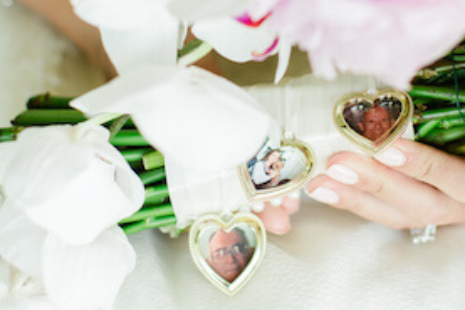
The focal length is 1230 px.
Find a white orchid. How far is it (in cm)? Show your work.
Pixel: (187, 123)
Edges: (103, 86), (254, 153)
Span in pixels = sqrt((254 - 103)^2 + (153 - 86)^2) = 165 px
Real span: about 5.8 cm
Depth = focal length * real span / span in pixels = 1230 * 5.8 / 165 = 43.2 cm
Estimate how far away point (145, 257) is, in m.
0.635
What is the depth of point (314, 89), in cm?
56.7
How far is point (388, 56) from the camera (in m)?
0.364
